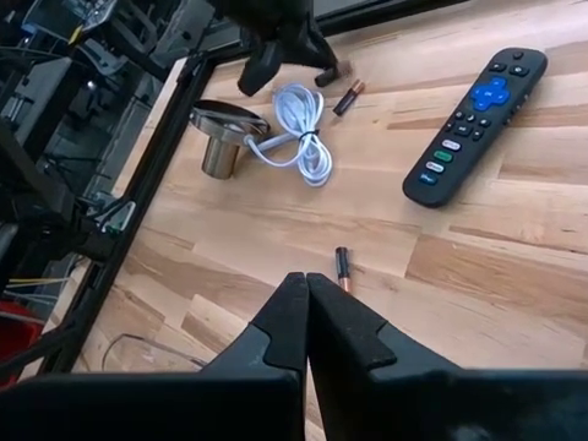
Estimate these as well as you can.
Q1. Checking: how far is pixel column 191, row 178 from my camera right now?
A1. 59.5 cm

Q2. Checking: how far is pixel column 527, row 210 from my camera right now?
A2. 28.3 cm

Q3. Checking: how far is pixel column 241, row 175 from my camera right now?
A3. 51.4 cm

Q4. Checking: how far is pixel column 576, row 102 from my camera right now?
A4. 29.1 cm

